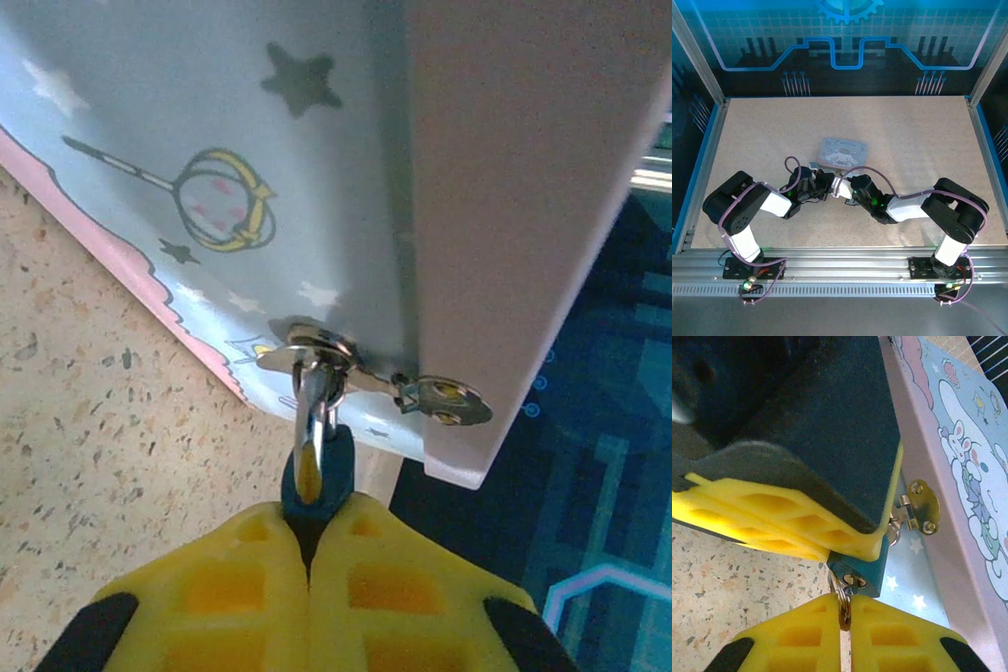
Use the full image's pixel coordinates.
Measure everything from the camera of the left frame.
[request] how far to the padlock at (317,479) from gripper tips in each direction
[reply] 0.1 centimetres to the right, then 1.3 centimetres up, then 0.0 centimetres back
